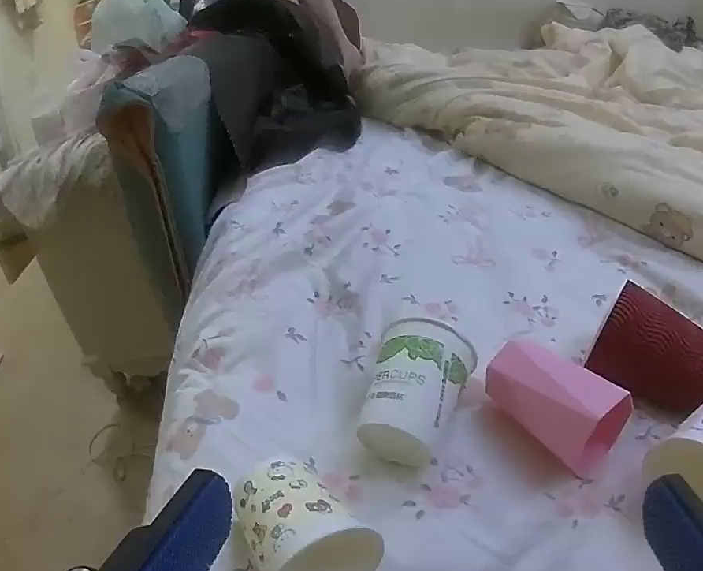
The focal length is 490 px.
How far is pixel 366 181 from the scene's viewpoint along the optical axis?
2.124ft

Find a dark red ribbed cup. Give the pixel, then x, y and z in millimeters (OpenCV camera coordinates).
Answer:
[666, 352], at (227, 45, 297)

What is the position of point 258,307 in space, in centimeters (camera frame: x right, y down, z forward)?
(-8.4, 1.8, 43.6)

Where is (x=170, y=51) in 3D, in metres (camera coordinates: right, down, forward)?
(-0.412, -0.512, 0.928)

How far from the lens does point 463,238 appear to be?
53.1 cm

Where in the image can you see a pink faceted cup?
(556, 404)

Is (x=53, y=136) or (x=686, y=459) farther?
(x=53, y=136)

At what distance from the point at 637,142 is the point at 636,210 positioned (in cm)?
12.4

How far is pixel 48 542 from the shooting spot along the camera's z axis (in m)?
0.732

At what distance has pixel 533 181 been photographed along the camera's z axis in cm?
63.8

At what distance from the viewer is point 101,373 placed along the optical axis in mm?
975

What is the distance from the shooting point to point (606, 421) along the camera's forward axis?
10.22 inches

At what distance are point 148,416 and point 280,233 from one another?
660mm

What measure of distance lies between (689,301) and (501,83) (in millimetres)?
523

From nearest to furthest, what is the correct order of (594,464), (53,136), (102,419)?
(594,464) < (53,136) < (102,419)

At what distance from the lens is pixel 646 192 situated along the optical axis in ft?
1.630

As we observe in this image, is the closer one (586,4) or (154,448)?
(154,448)

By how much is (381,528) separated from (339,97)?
38.15 inches

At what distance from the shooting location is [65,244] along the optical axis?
2.396 ft

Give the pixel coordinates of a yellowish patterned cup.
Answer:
(303,534)
